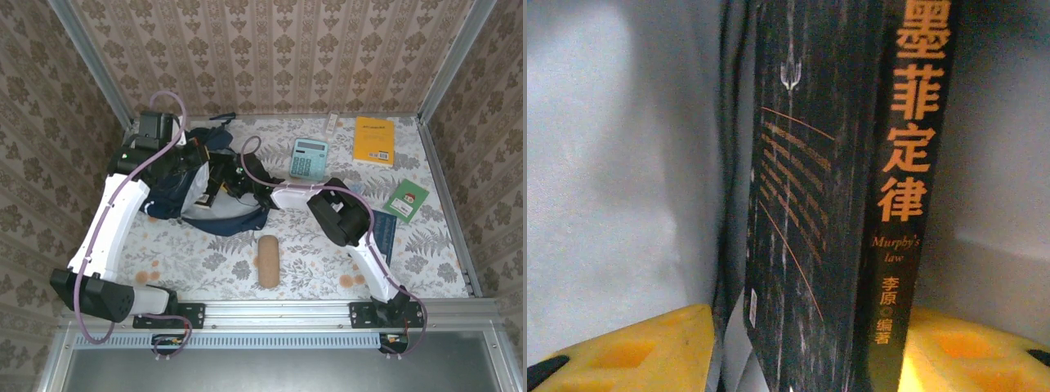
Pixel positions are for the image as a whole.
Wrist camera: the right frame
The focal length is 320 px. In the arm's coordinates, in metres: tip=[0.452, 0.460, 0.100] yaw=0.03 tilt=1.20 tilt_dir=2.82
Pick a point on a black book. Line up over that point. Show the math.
Black book: pixel (837, 205)
Spot straight below the gripper: (794, 317)
Error right in the picture ≈ 0.024 m
Error up in the picture ≈ 0.035 m
Picture right, in the arm's axes = (cos(yaw), sin(yaw)) = (cos(0.03), sin(0.03)) = (1.000, 0.030)
Picture up, in the arm's axes = (-sin(yaw), cos(yaw)) = (-0.030, 1.000)
Move = error right * picture right + error up * picture up = 0.024 * (1.000, 0.030) + 0.035 * (-0.030, 1.000) = (0.023, 0.036) m
Goal = tip + move = (0.452, 0.460) + (0.023, 0.036) = (0.475, 0.496) m
Length of the move = sqrt(0.023^2 + 0.036^2) = 0.043 m
Lined up to begin with (within 0.02 m)? 0.043 >= 0.02, so no
